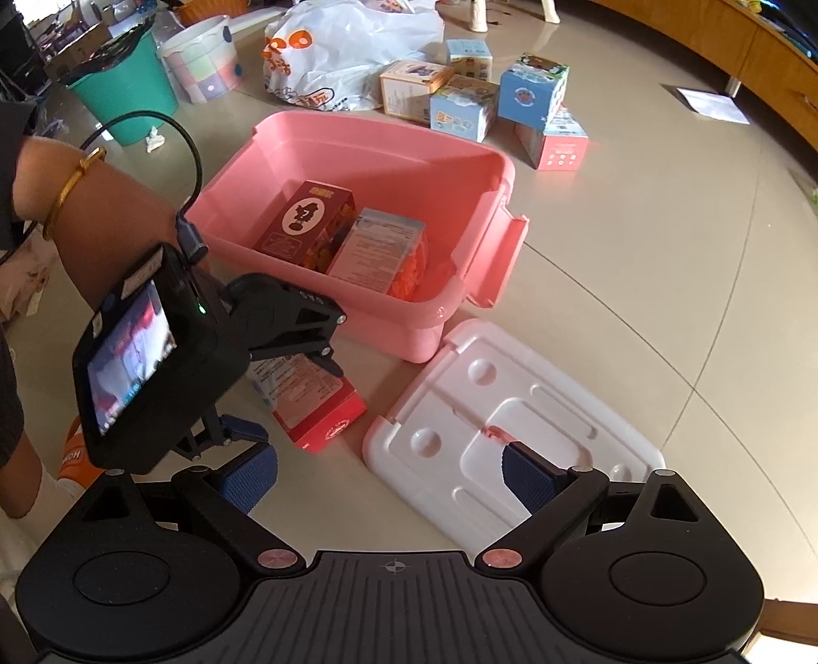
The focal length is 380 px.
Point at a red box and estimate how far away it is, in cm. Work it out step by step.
Location: (313, 404)
Endpoints: (274, 416), (330, 375)
Apparent span = √((330 − 274)² + (416 − 375)²) = 69 px
Actual span ≈ 6.2 cm
Distance from the camera = focal length × actual span / apparent span = 380 × 6.2 / 69 = 34.1 cm
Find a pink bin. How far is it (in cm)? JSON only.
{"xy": [450, 183], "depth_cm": 34.8}
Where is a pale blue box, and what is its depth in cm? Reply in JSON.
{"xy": [532, 86], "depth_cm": 36.8}
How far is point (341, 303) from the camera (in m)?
0.284
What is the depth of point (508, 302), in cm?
41.0
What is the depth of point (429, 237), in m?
0.407
